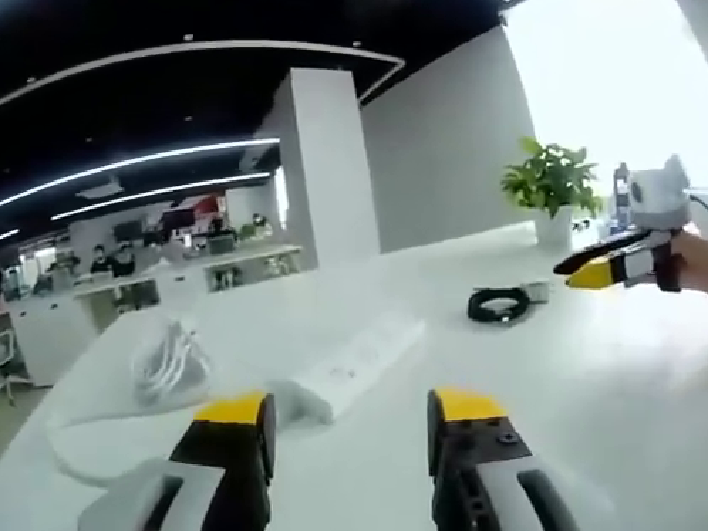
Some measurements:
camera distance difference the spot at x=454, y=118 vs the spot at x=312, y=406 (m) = 2.27
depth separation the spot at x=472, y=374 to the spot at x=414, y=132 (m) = 2.67
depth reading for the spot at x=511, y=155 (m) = 2.15
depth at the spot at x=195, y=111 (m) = 3.04
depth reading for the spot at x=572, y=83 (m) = 1.50
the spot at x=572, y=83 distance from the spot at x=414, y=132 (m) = 1.79
